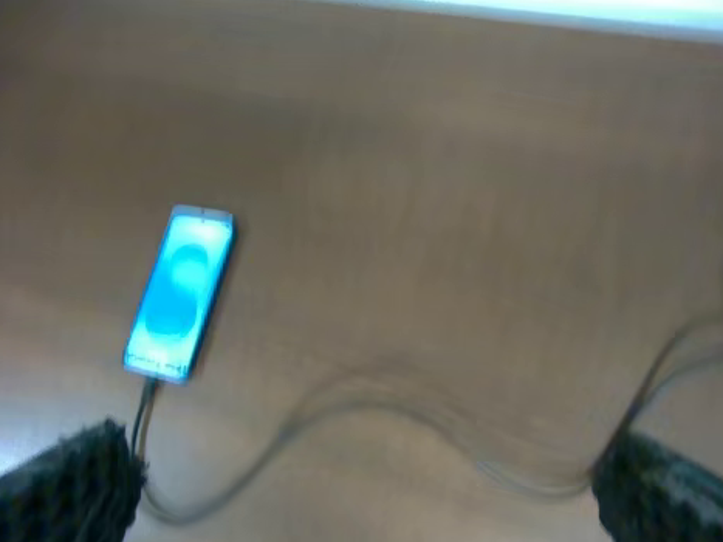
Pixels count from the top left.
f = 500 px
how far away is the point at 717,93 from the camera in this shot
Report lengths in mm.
Depth: 448 mm.
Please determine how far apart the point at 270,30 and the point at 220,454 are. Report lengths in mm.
They're about 466 mm apart.
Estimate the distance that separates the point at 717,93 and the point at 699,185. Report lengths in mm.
Somewhere around 96 mm.
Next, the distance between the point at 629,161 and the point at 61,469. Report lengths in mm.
Approximately 487 mm.
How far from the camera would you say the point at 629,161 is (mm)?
Maybe 447 mm.
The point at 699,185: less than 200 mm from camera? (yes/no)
No
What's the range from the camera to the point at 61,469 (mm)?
75 mm, roughly.
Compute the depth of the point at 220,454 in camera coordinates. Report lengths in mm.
The depth is 444 mm.
